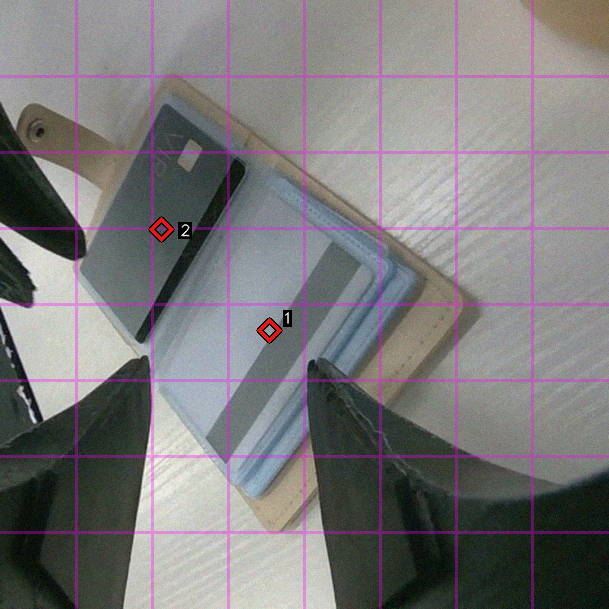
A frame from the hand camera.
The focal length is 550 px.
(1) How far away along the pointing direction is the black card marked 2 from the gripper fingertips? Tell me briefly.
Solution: Roughly 84 mm.
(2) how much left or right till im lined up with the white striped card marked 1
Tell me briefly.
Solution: 14 mm to the right, approximately.
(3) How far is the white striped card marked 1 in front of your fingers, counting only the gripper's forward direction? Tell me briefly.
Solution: 30 mm more.
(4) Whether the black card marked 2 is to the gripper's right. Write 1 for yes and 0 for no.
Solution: 0
